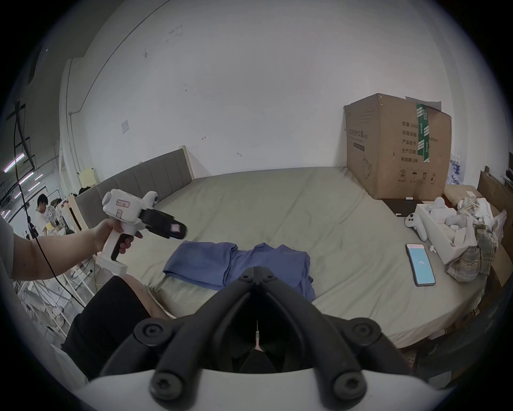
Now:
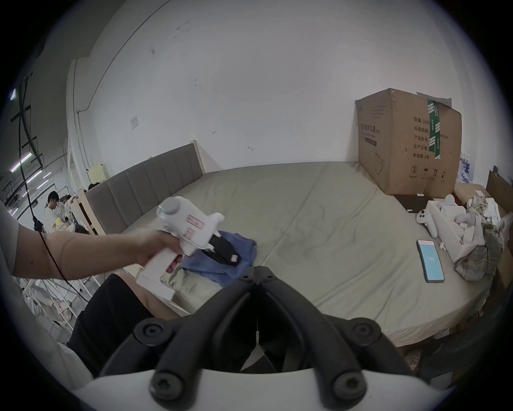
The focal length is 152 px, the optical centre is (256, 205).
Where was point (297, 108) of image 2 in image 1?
[286, 114]
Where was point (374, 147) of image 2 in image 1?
[362, 152]
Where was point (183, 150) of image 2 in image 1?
[173, 155]
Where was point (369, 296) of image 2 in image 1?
[357, 301]
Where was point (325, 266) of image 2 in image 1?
[311, 272]
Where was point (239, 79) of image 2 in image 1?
[229, 85]
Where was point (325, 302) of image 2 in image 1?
hidden
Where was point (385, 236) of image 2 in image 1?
[373, 241]
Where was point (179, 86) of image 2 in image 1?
[170, 90]
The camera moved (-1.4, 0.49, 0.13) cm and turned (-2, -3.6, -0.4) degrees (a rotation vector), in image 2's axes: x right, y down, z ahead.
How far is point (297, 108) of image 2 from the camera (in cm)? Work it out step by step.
Match in image 1: (286, 114)
Lens distortion: too large to triangulate
Depth by eye ≈ 102.0 cm
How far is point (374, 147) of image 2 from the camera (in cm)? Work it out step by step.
Match in image 1: (362, 152)
Lens distortion: too large to triangulate
Depth by eye ≈ 67.4 cm
